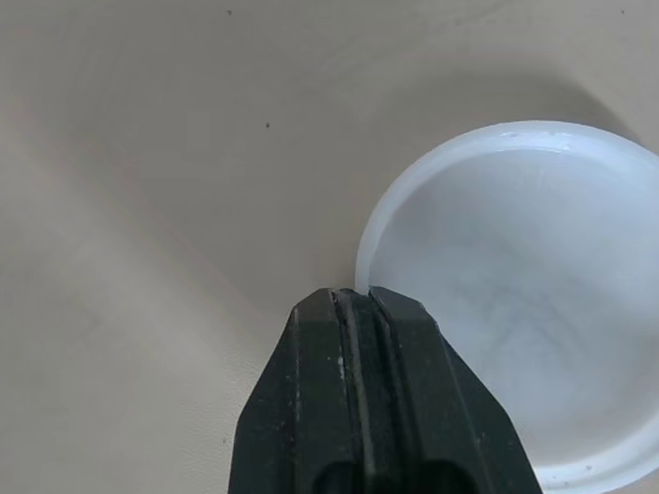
What's the z-distance of the white lid at <542, 309> from the camera? [cm] Roughly is fine. Leave out the unit.
Answer: 10
Straight-line distance, the point at <533, 344> to the point at <127, 60>? [cm] Roughly is fine. Leave out the unit.
Answer: 10
How far into the scene is the point at <217, 210>, counting from the camera? [cm] Roughly is fine. Leave out the unit.
Answer: 10
The point at <533, 344> — depth? [cm] Roughly is fine. Leave out the unit.
Answer: 10
So how far away from us is the point at <578, 454> in this picture? [cm] Roughly is fine. Leave out the unit.
Answer: 10
From the camera, how far is the point at <127, 60>? [cm] Roughly is fine. Leave out the unit.
Answer: 10
What's the camera depth reading for the point at <120, 90>? [cm] Roughly is fine. Leave out the unit.
Answer: 10
